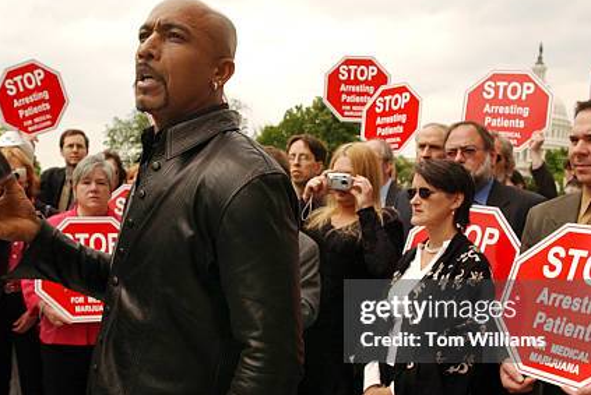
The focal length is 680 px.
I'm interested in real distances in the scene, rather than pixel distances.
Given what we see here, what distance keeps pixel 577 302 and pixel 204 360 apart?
161 cm

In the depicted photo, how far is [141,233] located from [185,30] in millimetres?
494

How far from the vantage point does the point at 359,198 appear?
395 cm

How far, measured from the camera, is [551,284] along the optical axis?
2662 millimetres

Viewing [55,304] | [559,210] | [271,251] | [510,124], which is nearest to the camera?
[271,251]

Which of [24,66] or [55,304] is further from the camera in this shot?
[24,66]

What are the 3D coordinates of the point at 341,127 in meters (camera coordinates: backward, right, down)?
(-39.51, 2.65, -4.04)

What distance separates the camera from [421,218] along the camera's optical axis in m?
3.47

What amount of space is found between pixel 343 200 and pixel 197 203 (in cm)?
267

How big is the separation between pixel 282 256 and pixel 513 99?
225 inches

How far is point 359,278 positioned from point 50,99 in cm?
469

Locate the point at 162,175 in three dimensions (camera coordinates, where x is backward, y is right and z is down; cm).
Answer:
(-164, -33, -5)

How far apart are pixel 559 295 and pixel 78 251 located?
5.87 ft

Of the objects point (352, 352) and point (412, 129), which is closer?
point (352, 352)

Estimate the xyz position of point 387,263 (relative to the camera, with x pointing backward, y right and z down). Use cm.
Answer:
(-383, 52, 37)

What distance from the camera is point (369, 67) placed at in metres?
8.47

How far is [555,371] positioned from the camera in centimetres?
258

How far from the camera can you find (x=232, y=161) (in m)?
1.55

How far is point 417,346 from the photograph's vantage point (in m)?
3.16

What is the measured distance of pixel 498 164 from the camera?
5.45m

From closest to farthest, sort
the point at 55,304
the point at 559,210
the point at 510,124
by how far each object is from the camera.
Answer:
the point at 559,210 < the point at 55,304 < the point at 510,124

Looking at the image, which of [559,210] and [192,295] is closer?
[192,295]

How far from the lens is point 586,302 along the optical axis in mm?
2530
